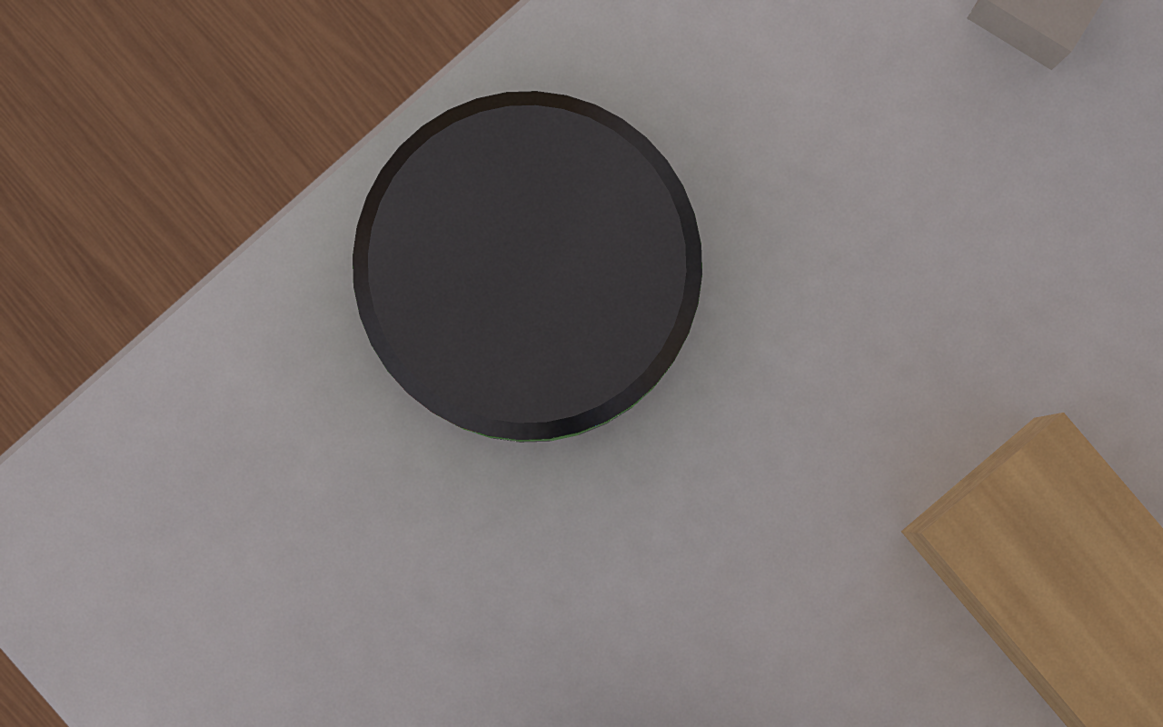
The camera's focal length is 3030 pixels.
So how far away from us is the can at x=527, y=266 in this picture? It's 73.1 cm away.
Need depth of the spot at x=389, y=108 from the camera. Maybe 157.6 cm.
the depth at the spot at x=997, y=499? It's about 71.6 cm away.
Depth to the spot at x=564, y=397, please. The depth is 72.9 cm.
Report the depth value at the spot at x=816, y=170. I'd estimate 76.7 cm.
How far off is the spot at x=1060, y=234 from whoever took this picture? That's 76.6 cm.
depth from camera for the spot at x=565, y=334 Depth: 73.0 cm.
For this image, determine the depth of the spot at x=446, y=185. Around 73.1 cm.
